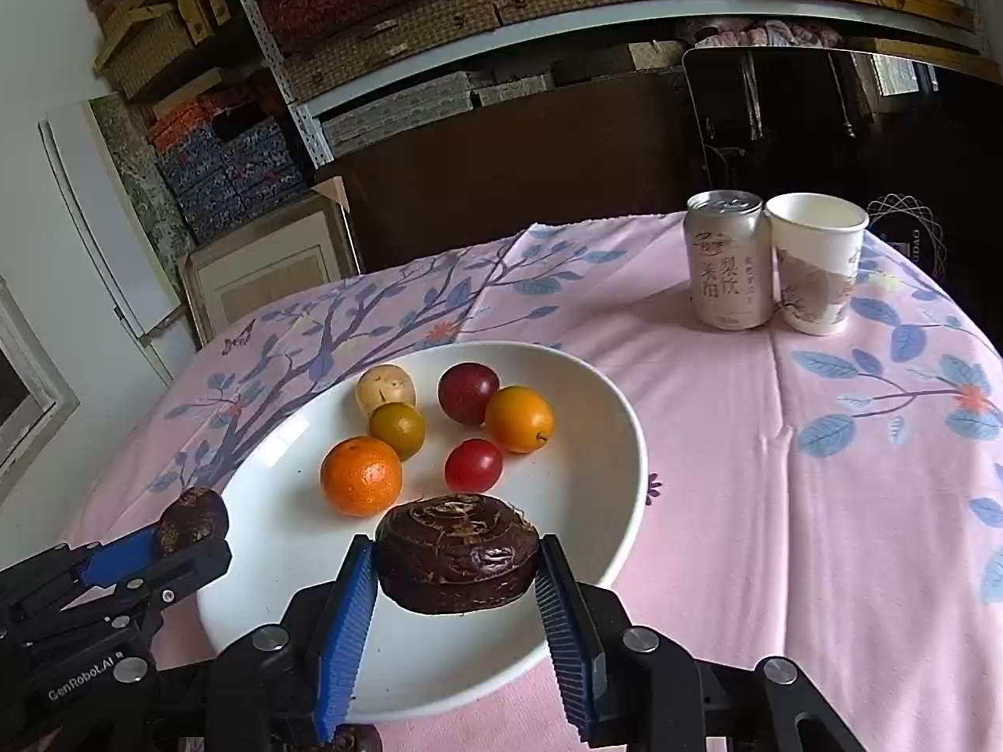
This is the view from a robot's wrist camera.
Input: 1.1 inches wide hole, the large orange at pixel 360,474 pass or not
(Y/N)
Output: N
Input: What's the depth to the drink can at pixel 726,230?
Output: 10.1 inches
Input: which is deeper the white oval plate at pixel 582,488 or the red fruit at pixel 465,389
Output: the red fruit
